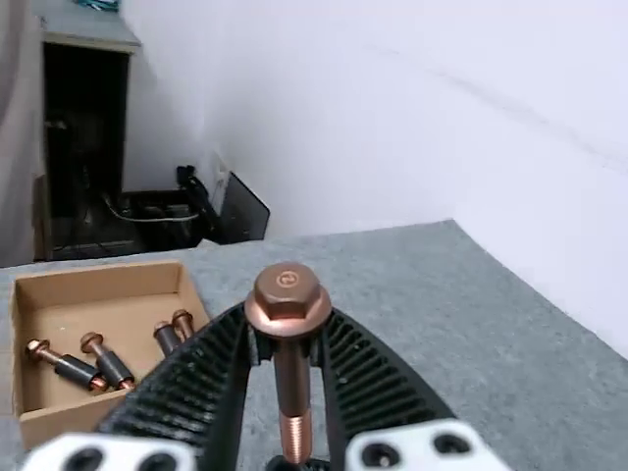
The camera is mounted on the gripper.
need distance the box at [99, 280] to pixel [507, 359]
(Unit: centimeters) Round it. 48 cm
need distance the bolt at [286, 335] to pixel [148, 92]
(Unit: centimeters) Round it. 173 cm
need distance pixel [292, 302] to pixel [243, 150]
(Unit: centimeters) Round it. 139 cm
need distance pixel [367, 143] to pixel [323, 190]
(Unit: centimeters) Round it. 19 cm
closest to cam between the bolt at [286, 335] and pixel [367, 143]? the bolt at [286, 335]
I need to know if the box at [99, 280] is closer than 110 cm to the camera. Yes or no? yes
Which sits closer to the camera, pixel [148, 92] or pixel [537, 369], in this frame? pixel [537, 369]
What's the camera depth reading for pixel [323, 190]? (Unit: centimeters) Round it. 109 cm
